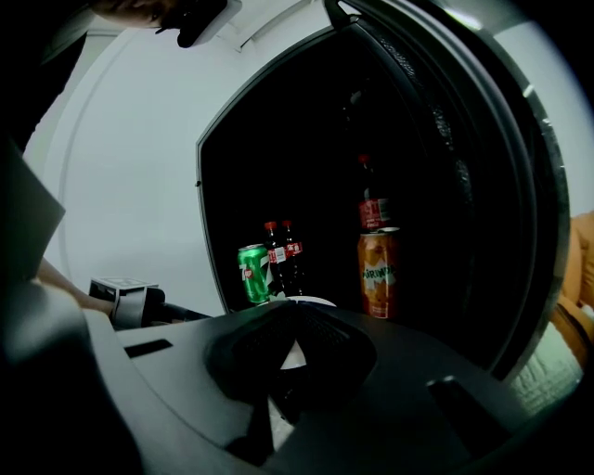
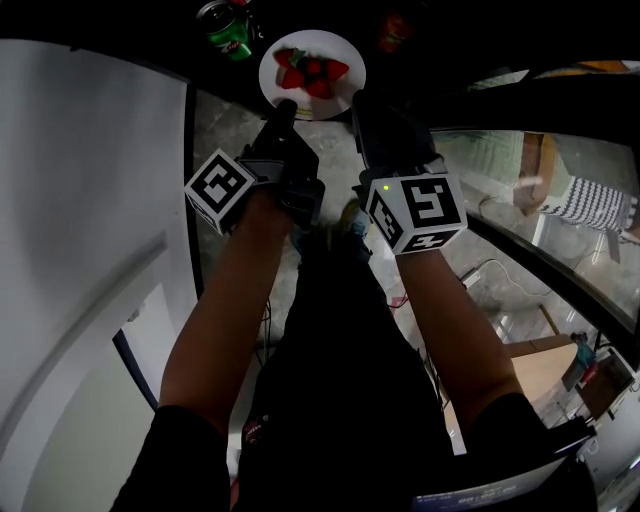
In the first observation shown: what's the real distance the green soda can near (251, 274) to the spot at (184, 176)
Looks like 48.8 centimeters.
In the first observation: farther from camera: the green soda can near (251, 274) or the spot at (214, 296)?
The spot at (214, 296), it's more distant.
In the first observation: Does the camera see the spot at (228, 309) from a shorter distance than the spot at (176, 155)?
Yes
